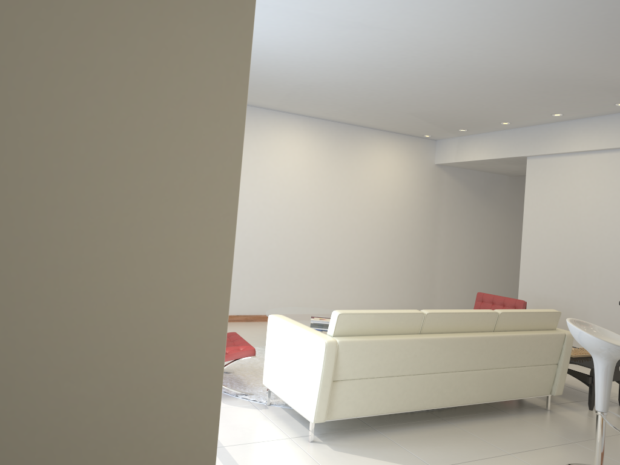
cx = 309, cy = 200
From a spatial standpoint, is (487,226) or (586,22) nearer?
(586,22)

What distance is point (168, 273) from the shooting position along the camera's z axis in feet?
5.26

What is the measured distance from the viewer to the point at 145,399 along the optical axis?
1.57 metres

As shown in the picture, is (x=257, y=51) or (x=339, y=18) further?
(x=257, y=51)

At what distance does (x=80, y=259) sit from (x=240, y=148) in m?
0.58

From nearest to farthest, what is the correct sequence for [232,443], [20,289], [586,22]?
[20,289]
[232,443]
[586,22]

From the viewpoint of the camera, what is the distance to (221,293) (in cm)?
168

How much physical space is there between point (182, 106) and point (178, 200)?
284 millimetres

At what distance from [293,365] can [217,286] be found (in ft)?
8.21

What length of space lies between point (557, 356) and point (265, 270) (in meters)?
4.38

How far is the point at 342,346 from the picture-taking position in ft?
12.1

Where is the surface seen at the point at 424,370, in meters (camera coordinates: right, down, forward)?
(0.87, 1.29, 4.07)

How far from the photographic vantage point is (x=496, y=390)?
4486mm

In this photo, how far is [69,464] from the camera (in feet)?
4.84

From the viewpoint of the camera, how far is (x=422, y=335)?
407 cm

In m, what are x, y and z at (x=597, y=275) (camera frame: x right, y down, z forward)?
(3.65, 0.95, 6.79)

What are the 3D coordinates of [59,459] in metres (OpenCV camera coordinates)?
(-0.69, 0.71, 1.46)

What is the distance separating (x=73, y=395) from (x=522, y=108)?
257 inches

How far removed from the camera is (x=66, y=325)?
4.83 ft

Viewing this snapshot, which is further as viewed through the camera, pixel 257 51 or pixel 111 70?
pixel 257 51

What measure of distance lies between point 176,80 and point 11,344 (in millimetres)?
860

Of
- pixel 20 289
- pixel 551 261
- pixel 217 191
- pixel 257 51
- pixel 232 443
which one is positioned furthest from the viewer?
pixel 551 261

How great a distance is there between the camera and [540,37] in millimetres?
4401
